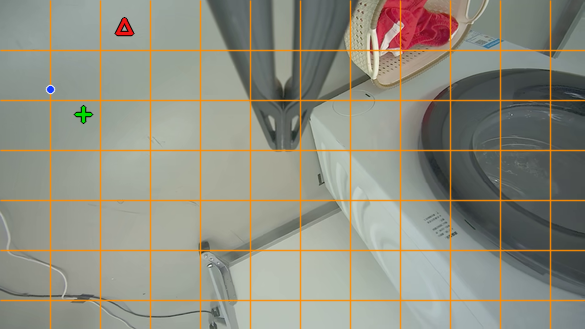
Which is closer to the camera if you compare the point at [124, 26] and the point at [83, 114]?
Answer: The closer one is the point at [124, 26].
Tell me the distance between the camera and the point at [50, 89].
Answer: Roughly 359 mm.
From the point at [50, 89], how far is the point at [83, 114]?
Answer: I'd say 60 mm.
